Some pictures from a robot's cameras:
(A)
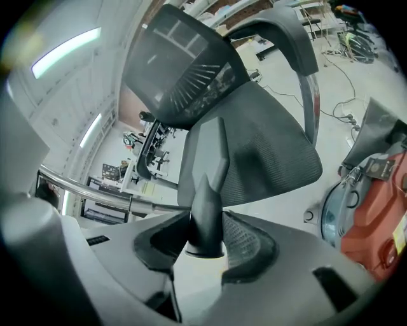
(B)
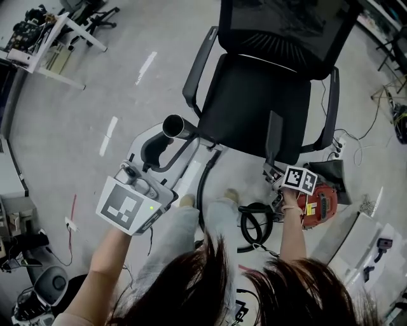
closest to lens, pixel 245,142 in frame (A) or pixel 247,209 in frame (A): pixel 245,142 in frame (A)
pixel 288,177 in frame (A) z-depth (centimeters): 15.4
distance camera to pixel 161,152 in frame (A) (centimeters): 296.7
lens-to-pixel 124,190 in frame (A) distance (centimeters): 133.8
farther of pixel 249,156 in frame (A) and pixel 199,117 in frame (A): pixel 199,117 in frame (A)
